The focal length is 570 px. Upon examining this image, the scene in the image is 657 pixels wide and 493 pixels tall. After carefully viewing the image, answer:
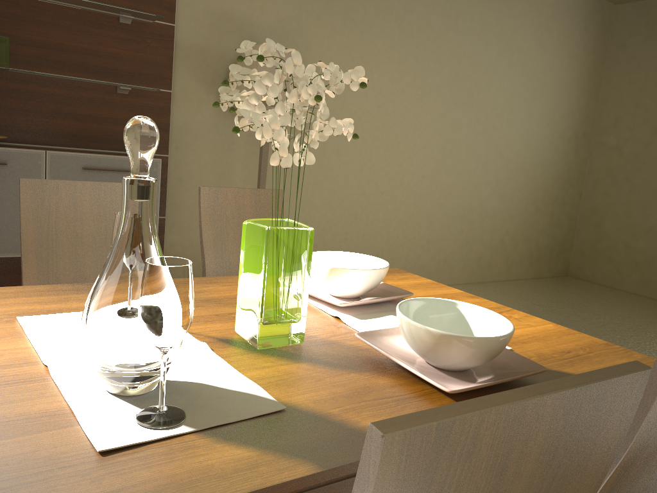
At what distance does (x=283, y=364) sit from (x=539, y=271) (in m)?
5.73

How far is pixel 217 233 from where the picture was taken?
2.10 meters

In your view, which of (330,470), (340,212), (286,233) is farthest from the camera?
(340,212)

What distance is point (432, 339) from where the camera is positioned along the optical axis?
1043mm

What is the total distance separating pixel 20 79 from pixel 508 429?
3.44 m

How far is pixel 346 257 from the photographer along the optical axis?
5.54 ft

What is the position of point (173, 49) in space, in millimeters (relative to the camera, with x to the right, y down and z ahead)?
(-975, -1242, 3581)

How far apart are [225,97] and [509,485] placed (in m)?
0.85

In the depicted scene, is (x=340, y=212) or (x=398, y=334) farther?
(x=340, y=212)

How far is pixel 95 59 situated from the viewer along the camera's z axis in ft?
11.0

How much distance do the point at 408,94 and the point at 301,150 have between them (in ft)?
12.6

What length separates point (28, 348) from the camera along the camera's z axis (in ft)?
3.40

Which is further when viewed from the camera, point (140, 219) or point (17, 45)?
point (17, 45)

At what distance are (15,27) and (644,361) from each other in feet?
11.0

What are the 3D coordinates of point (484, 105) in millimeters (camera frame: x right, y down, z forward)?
(1453, -1310, 5291)

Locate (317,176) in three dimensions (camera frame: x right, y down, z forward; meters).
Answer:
(-0.09, -0.54, 4.42)

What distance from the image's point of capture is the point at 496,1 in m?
5.11

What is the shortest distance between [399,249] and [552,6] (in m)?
2.86

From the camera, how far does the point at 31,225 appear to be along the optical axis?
5.74ft

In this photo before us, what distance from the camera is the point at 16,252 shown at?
3.01 m

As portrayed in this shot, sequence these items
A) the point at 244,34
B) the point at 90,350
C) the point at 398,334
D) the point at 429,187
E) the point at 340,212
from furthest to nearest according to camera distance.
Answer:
the point at 429,187
the point at 340,212
the point at 244,34
the point at 398,334
the point at 90,350

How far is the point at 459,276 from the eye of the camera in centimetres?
557

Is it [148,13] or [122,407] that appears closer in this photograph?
[122,407]
